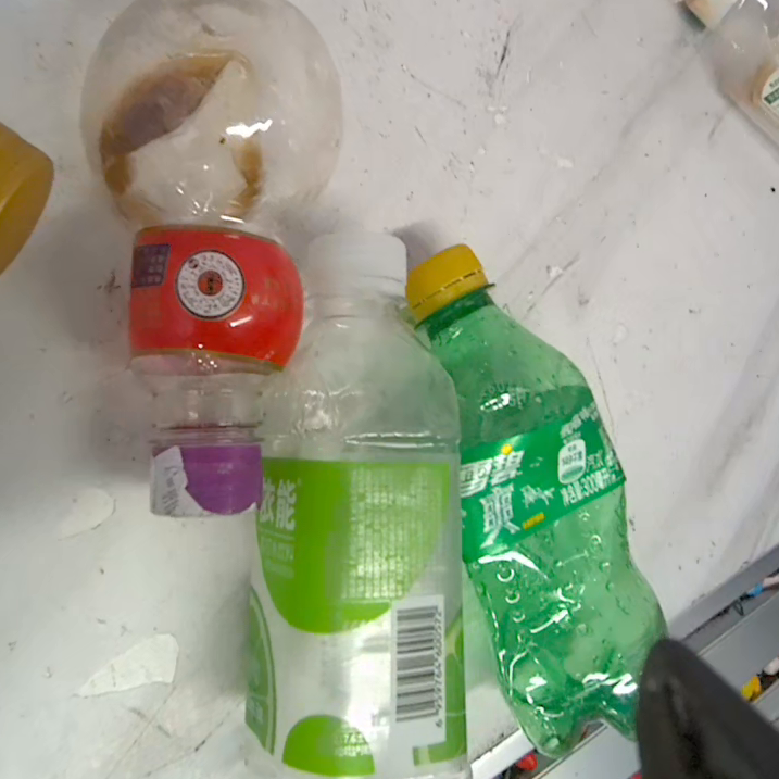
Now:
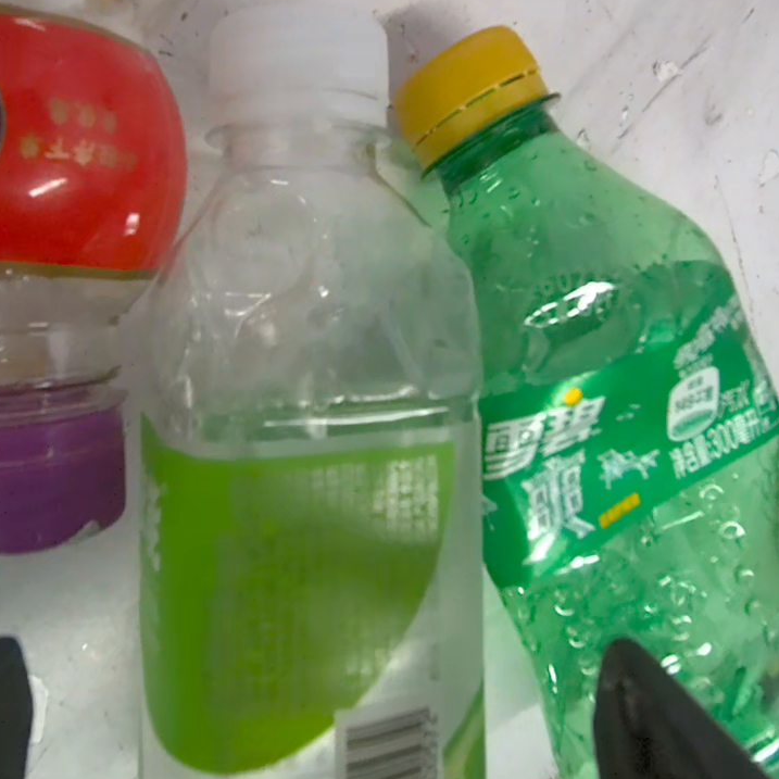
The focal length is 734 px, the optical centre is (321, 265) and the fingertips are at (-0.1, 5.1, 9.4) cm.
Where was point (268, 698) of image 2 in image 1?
[354, 591]
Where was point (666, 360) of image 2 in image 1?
[556, 432]
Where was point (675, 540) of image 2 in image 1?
[564, 542]
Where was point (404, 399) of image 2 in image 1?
[425, 437]
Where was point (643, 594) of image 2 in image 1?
[547, 572]
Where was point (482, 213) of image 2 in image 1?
[454, 348]
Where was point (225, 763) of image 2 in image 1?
[332, 627]
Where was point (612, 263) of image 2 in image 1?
[526, 379]
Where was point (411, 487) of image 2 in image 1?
[428, 483]
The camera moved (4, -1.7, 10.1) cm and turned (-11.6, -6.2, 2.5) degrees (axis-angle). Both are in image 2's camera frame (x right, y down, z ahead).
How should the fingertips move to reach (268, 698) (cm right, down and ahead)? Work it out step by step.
Same point in image 1: (354, 591)
Lens distortion: small
With the camera's turn undone = (354, 591) rotated by (11.6, 6.2, -2.5) degrees = (440, 425)
Shift in y = 425 - 698 = -273 px
Pixels from centre = 425 - 265 = 160 px
Depth = (focal length · move down - pixels from centre · move ahead) / shift = (734 · (-1.7) - 160 · 10.1) / (-273) = (-1247.8 - 1616) / (-273) = -2863.8 / (-273) = 10.5 cm
Right of the camera ≈ -0.7 cm
Down from the camera ≈ 5.8 cm
Offset = (right, down, depth) - fingertips = (-0.7, 5.8, 10.5) - (-0.1, 5.1, 9.4) = (-0.6, 0.7, 1.1) cm
Is that point where the fingertips would close? maybe
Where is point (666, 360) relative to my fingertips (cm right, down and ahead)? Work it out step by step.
Same point in image 1: (556, 432)
Lens distortion: small, but non-square pixels can throw off triangulation
Depth by eye ≈ 13.3 cm
Right of the camera = (x - centre x) · depth / focal length = (666 - 321) · 13.3 / 734 = 6.3 cm
Down from the camera = (y - centre y) · depth / focal length = (360 - 265) · 13.3 / 734 = 1.7 cm
Offset = (right, down, depth) - fingertips = (6.3, 1.7, 13.3) - (-0.1, 5.1, 9.4) = (6.4, -3.4, 3.9) cm
Is that point where the fingertips would close? no
